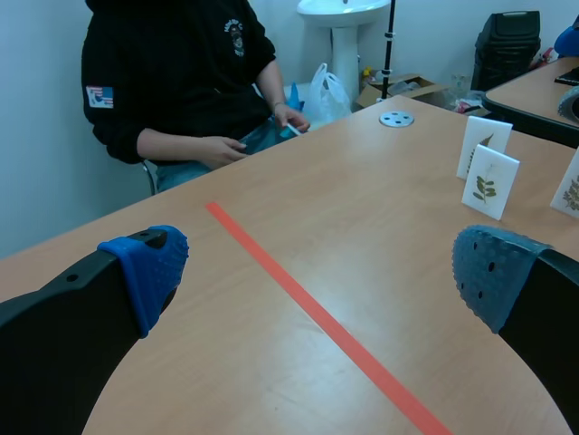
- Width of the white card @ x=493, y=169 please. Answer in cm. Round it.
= 6
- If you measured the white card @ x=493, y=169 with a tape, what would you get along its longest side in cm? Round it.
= 9
